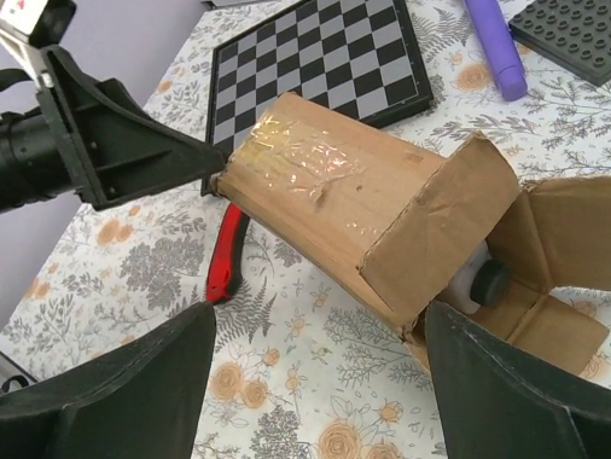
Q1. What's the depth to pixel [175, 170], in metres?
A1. 0.324 metres

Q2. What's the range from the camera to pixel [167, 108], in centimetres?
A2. 83.4 centimetres

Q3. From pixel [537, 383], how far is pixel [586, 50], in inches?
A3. 18.5 inches

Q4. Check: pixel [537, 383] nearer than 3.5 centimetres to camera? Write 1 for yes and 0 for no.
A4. 0

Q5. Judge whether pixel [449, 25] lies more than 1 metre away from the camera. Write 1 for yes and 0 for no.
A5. 0

